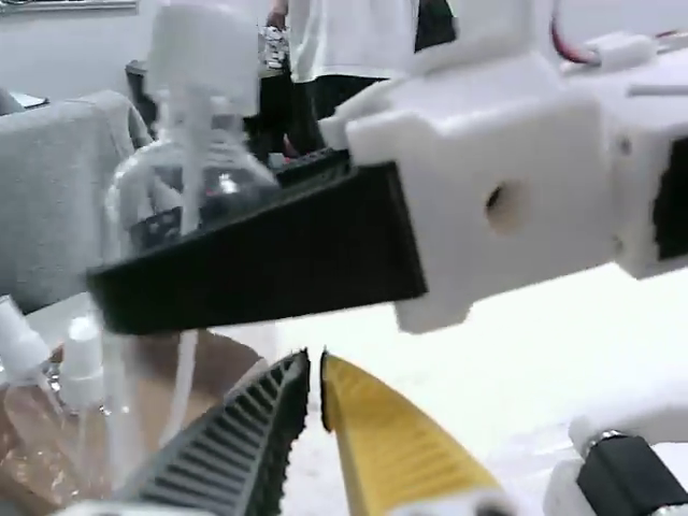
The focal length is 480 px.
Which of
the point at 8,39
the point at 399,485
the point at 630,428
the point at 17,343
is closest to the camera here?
the point at 399,485

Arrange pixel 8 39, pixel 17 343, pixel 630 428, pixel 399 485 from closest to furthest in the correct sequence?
1. pixel 399 485
2. pixel 17 343
3. pixel 630 428
4. pixel 8 39

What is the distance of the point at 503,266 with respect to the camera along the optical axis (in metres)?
0.095

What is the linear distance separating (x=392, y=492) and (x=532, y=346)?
0.396 m

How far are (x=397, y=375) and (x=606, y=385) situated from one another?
170mm

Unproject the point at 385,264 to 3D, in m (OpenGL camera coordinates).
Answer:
(0.007, -0.001, -0.089)

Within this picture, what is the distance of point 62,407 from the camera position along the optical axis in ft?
0.870

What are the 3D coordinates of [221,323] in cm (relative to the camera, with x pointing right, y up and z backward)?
(-2.4, -1.2, -9.5)

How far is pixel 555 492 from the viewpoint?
1.047 feet

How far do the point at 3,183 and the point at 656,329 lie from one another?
610 millimetres

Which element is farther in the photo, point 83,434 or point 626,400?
point 626,400

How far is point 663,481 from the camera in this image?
0.273 meters

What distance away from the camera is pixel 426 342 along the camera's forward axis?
45.0 centimetres

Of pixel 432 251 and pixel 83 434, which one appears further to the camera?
pixel 83 434

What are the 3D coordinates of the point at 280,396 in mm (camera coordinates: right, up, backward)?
(-14, -29, -105)

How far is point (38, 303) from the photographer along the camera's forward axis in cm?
49.7

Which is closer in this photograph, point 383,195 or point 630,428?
point 383,195

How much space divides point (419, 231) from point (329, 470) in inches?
11.39

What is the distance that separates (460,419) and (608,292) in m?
0.250

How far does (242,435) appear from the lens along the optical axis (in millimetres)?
91

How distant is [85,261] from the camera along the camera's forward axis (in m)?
0.518

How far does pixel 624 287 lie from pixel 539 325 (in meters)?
0.126

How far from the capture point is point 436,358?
43.0cm
